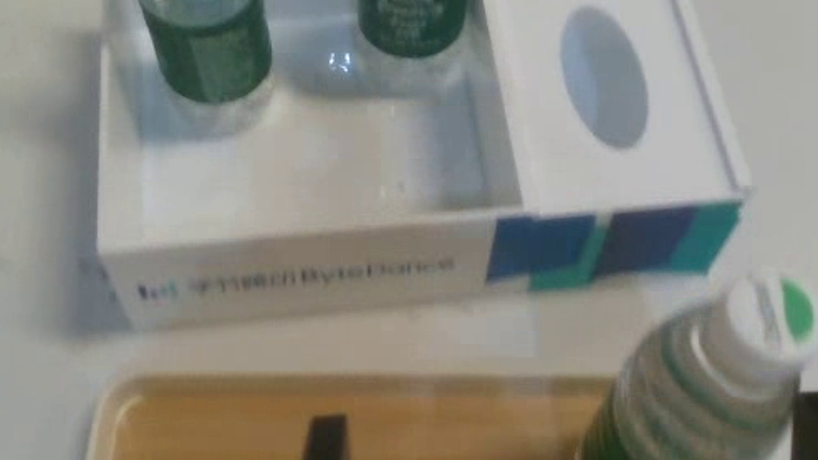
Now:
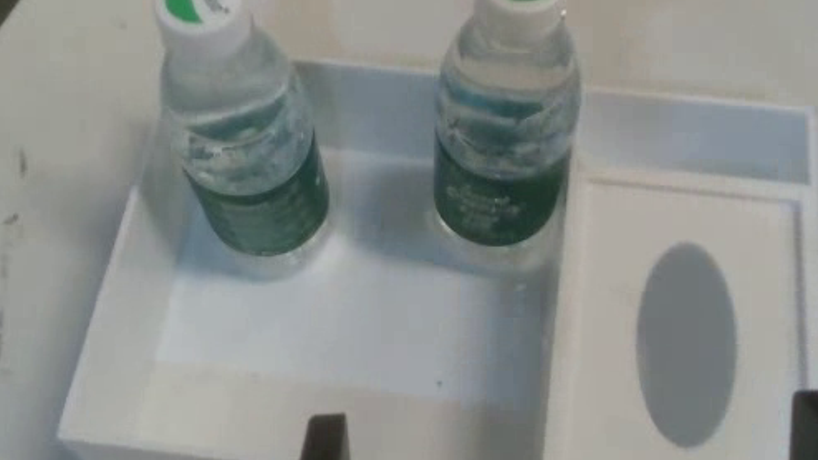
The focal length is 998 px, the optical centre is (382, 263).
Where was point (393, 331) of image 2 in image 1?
[350, 155]
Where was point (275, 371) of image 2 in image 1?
[255, 207]
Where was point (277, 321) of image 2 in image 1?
[245, 168]
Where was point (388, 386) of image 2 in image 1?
[358, 198]
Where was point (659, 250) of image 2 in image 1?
[564, 15]
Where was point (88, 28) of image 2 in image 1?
out of view
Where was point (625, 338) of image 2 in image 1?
[555, 83]
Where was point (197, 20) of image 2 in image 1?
out of view
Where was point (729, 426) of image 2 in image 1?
[654, 128]
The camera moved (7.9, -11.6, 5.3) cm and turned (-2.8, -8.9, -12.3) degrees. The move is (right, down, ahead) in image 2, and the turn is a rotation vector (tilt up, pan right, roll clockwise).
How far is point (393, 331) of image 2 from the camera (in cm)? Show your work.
Same point in image 1: (350, 155)
Lens distortion: small
With the camera's turn undone = (350, 155) rotated by (2.8, 8.9, 12.3) degrees = (534, 117)
Parallax in y = 117 − 331 = -214 px
Pixels from centre = 117 − 263 = -146 px
Depth = (focal length × move down − pixels from centre × move ahead) / parallax = (998 × (-11.6) − (-146) × 5.3) / (-214) = (-11576.8 − (-773.8)) / (-214) = -10803 / (-214) = 50.5 cm
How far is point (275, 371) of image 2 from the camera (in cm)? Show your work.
Same point in image 1: (255, 207)
Lens distortion: small
With the camera's turn undone = (255, 207) rotated by (2.8, 8.9, 12.3) degrees = (429, 150)
Parallax in y = 150 − 371 = -221 px
Pixels from centre = 150 − 263 = -113 px
Depth = (focal length × move down − pixels from centre × move ahead) / parallax = (998 × (-11.6) − (-113) × 5.3) / (-221) = (-11576.8 − (-598.9)) / (-221) = -10977.9 / (-221) = 49.7 cm
